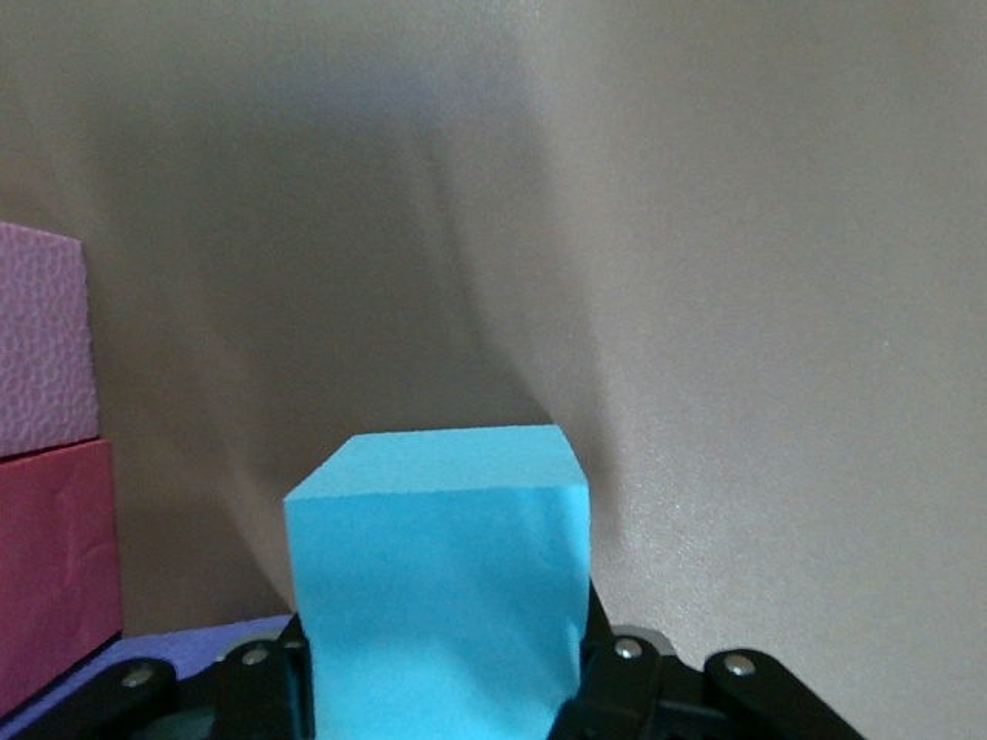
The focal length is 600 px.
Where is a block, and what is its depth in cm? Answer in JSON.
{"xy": [440, 543], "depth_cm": 11.5}
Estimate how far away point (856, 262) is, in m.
0.171
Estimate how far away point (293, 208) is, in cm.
17.6
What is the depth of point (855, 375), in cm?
17.2
